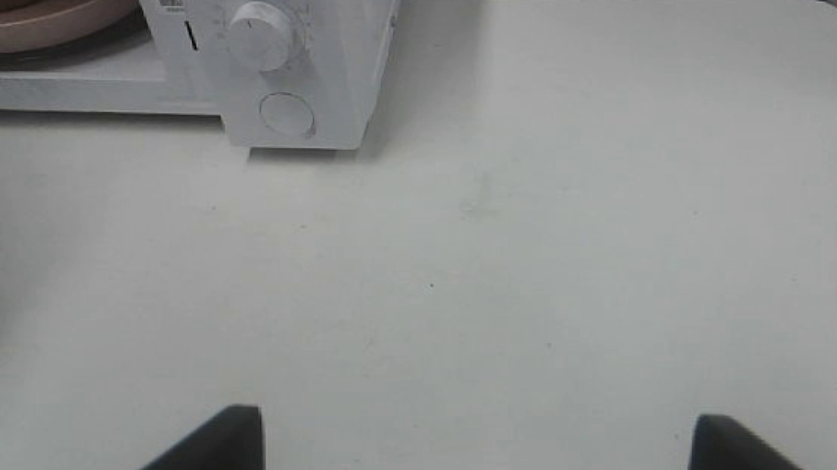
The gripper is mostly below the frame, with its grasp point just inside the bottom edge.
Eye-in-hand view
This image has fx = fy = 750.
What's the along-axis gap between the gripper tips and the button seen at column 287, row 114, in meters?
0.414 meters
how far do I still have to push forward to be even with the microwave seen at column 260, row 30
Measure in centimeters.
36.7 centimeters
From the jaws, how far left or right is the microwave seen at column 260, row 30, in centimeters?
left: 12.3 centimeters
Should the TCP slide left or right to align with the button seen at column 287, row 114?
left
